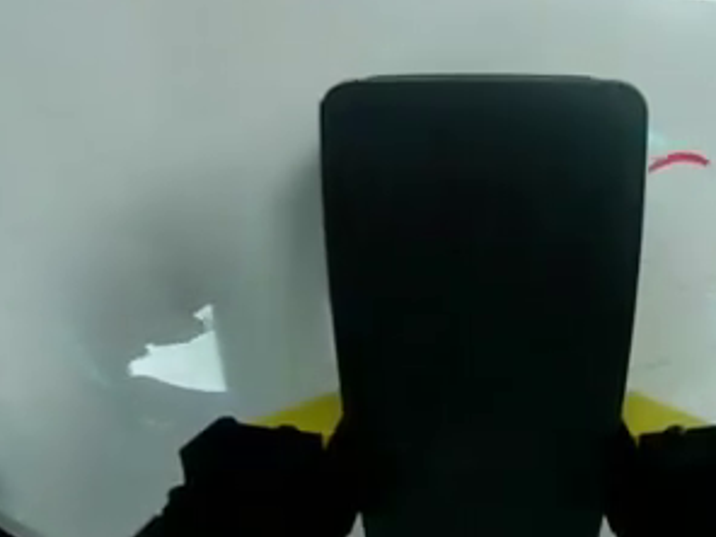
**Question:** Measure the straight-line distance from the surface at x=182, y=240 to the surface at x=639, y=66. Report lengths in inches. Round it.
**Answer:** Roughly 4 in in a straight line.

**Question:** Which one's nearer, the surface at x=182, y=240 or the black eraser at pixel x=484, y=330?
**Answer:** The black eraser at pixel x=484, y=330 is closer.

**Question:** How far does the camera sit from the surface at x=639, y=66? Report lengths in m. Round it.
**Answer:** Close to 0.09 m.

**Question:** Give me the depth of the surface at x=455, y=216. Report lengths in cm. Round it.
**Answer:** 7 cm, roughly.

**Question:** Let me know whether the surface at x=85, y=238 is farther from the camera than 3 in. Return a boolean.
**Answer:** true

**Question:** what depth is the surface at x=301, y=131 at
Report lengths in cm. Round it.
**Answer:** Close to 11 cm.

